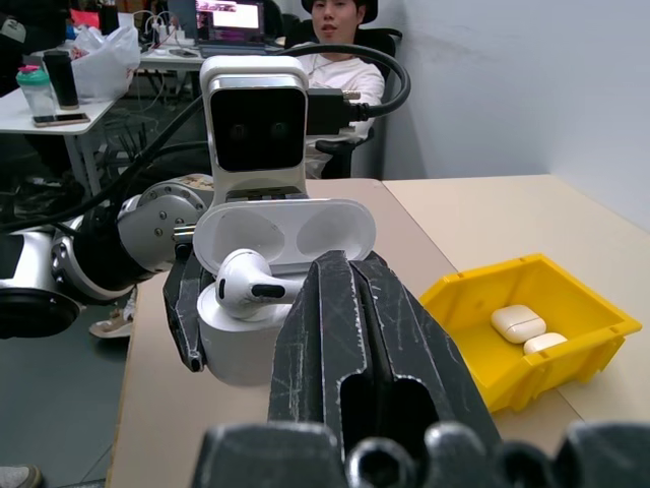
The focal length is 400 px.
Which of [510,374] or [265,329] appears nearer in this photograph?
[265,329]

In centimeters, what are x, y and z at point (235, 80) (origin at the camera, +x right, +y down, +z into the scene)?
(-3.4, -6.3, 15.5)

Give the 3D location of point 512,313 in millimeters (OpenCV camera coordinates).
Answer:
(196, 74, 410)

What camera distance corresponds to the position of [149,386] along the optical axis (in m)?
0.33

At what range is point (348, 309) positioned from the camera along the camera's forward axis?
0.07 m

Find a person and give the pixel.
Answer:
(340, 72)

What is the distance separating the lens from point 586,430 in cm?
4.7

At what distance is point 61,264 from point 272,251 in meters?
0.21

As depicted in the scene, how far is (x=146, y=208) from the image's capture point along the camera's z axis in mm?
244

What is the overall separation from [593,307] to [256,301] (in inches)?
14.98

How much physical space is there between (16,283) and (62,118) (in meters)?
1.13

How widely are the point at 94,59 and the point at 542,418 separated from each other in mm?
1377

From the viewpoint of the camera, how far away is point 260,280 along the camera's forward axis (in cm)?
11.1

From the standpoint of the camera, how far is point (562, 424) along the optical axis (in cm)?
33.1

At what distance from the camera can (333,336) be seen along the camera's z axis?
63mm

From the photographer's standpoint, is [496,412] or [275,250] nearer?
[275,250]

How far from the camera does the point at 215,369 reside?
129 mm
